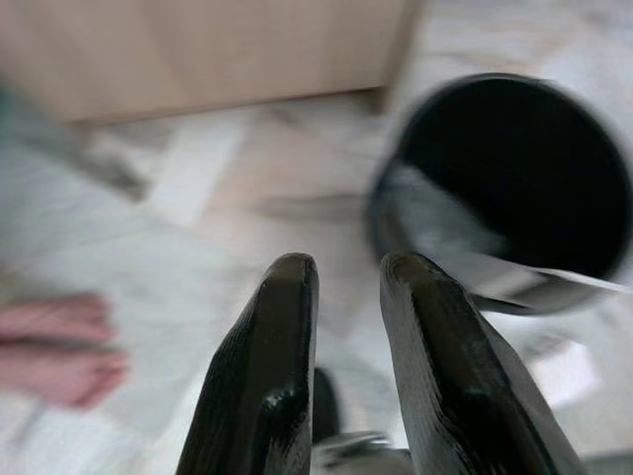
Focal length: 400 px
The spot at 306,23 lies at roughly 53cm from the camera.
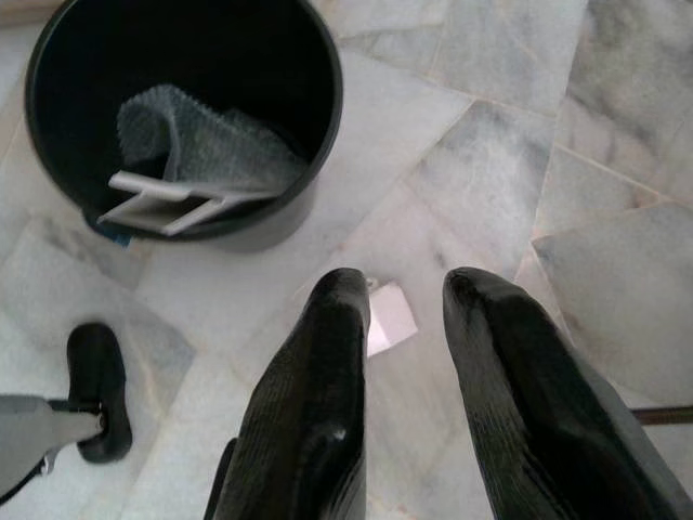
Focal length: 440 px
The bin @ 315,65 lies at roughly 44cm from the camera.
